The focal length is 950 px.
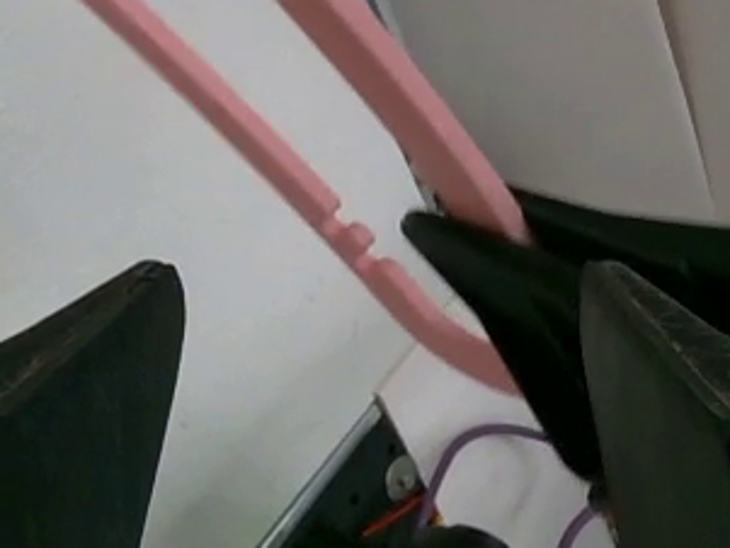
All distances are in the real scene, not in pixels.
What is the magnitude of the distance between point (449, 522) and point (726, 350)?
0.56m

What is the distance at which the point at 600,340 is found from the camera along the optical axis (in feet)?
0.44

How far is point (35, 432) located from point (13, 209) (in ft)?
1.13

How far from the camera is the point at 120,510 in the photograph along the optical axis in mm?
124

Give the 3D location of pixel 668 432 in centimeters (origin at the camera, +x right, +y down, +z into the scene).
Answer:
(3.1, 1.6, 9.8)

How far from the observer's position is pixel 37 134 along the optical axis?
42.3 centimetres

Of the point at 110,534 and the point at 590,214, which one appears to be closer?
the point at 110,534

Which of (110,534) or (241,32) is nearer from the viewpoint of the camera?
(110,534)

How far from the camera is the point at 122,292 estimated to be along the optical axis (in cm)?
12.9

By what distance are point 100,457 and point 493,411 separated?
1.890 feet

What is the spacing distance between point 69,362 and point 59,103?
13.86 inches

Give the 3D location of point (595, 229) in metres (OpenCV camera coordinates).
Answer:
(0.051, -0.010, 0.209)

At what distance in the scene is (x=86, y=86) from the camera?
439 mm

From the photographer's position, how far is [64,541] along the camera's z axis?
4.15 inches

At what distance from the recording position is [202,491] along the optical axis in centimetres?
49.5

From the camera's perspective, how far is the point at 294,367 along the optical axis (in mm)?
541

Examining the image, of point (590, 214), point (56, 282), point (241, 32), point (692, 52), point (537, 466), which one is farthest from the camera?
point (537, 466)

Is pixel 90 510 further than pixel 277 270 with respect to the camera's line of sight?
No

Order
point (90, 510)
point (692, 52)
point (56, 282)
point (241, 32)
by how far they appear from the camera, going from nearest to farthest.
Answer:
point (90, 510), point (56, 282), point (241, 32), point (692, 52)

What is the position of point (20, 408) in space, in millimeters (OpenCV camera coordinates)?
(-32, 12, 92)

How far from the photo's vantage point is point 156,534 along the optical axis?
47.6 centimetres

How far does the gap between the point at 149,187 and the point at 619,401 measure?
1.236 feet

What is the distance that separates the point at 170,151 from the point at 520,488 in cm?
37.4
